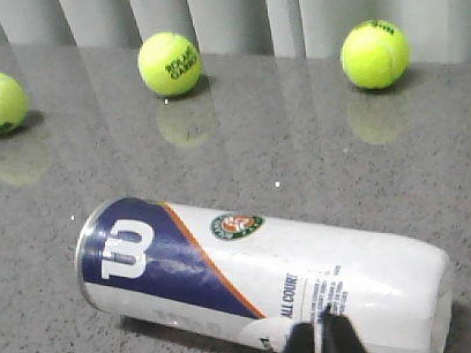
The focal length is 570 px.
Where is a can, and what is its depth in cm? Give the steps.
Location: (229, 276)
Edge pixels: (80, 234), (449, 319)
Apparent size = sqrt((449 - 80)**2 + (319 - 234)**2) = 379 px
Actual size ~ 21.4 cm
Depth = focal length * actual size / apparent size = 570 * 21.4 / 379 = 32.2 cm
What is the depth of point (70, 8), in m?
0.80
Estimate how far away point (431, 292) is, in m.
0.27
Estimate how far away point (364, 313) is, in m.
0.27
